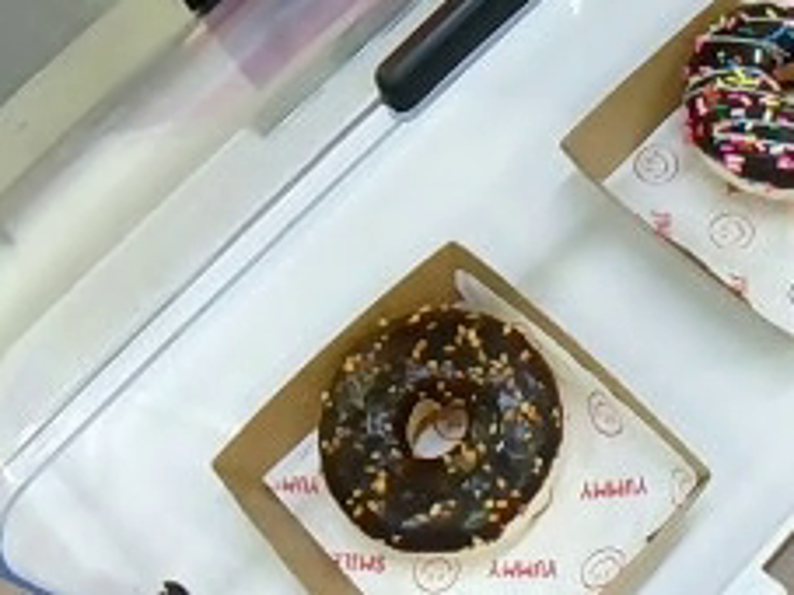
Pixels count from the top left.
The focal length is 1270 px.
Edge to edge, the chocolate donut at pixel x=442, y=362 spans 0.091 meters.
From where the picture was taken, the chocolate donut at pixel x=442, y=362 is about 0.467 meters away.
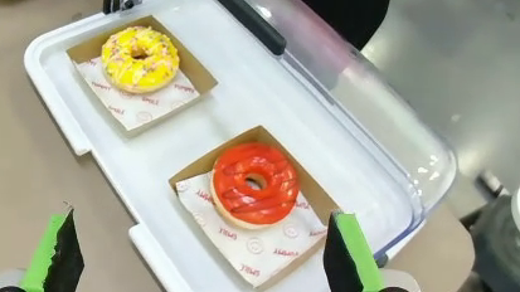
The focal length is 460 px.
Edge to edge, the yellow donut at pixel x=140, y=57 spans 0.091 meters.
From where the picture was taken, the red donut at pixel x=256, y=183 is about 0.469 meters away.
